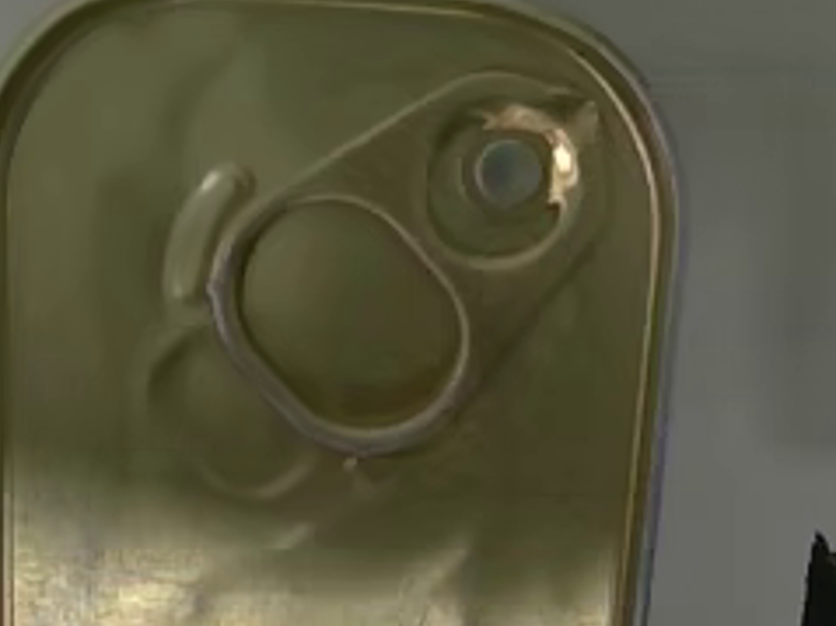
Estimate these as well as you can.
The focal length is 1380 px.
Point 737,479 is 0.0 inches above the work surface.
